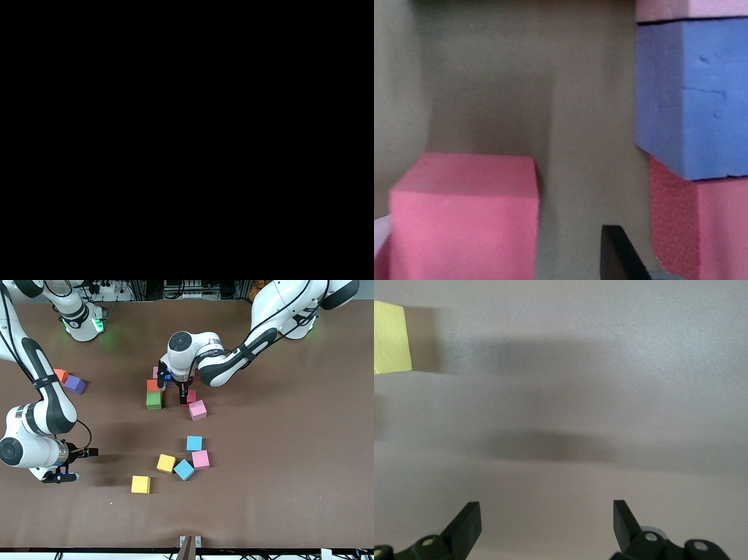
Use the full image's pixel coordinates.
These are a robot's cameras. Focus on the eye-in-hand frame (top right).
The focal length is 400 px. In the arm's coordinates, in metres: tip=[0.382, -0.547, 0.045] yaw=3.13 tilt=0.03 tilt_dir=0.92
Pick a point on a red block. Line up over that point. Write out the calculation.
Red block: pixel (463, 240)
Going straight down, the gripper lands at: (485, 245)
Gap right in the picture ≈ -0.008 m
Gap up in the picture ≈ 0.007 m
Picture right, in the arm's axes = (cos(yaw), sin(yaw)) = (cos(3.13), sin(3.13)) = (-1.000, 0.012)
Picture up, in the arm's axes = (-sin(yaw), cos(yaw)) = (-0.012, -1.000)
Move = gap right × picture right + gap up × picture up = -0.008 × (-1.000, 0.012) + 0.007 × (-0.012, -1.000) = (0.008, -0.007) m
Goal = tip + move = (0.382, -0.547) + (0.008, -0.007) = (0.390, -0.554) m
Length of the move = √(0.008² + (-0.007)²) = 0.011 m
Lined up already (within 0.02 m)? 0.011 < 0.02, so yes
